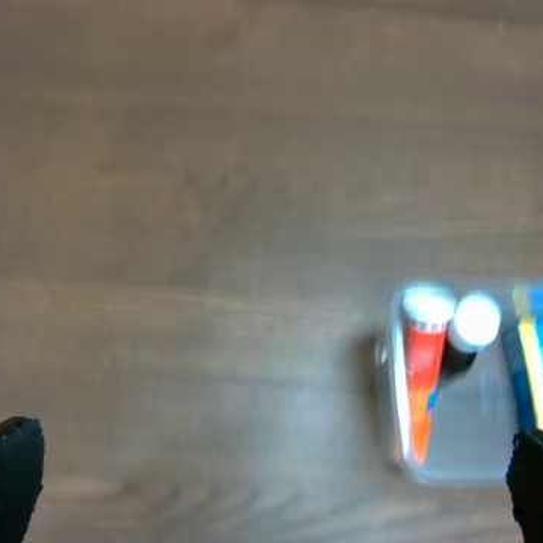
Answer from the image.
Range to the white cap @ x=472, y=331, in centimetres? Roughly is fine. 33
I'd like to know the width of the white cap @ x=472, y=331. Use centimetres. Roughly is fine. 3
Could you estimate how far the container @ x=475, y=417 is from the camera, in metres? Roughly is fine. 0.41
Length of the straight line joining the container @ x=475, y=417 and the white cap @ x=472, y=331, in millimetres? 128
